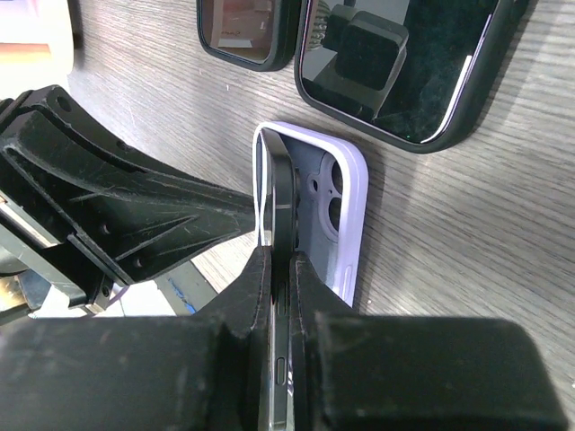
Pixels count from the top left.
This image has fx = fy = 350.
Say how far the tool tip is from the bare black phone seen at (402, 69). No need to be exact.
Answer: 84 mm
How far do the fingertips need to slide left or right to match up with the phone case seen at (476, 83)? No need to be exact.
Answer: Right 53 mm
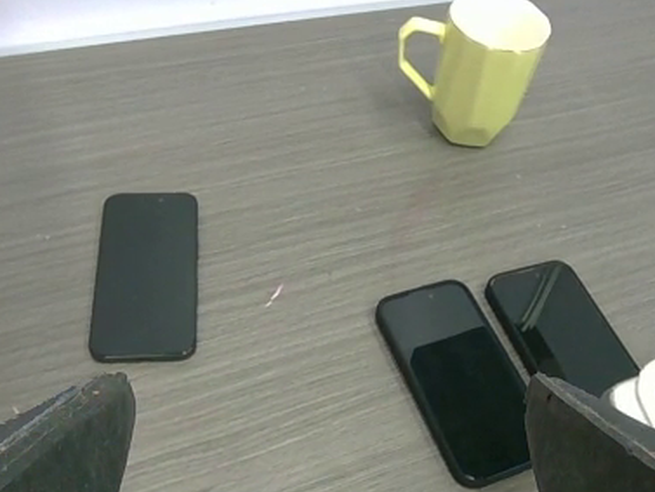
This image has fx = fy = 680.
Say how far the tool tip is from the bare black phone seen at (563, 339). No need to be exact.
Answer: 382 mm
